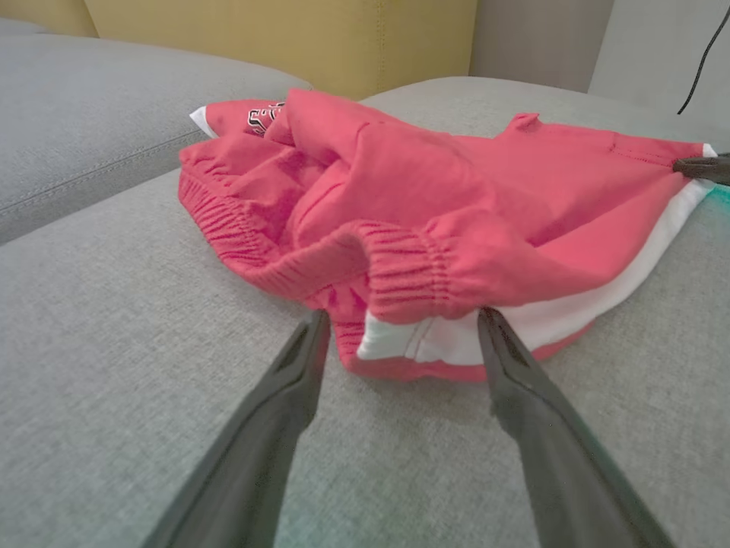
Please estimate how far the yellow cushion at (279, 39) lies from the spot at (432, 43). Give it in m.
0.267m

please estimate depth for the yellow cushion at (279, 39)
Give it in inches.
26.6in

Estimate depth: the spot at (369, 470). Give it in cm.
10.8cm

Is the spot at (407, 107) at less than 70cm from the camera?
yes

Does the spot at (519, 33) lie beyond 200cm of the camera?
no

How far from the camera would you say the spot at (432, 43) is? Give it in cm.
62.6cm

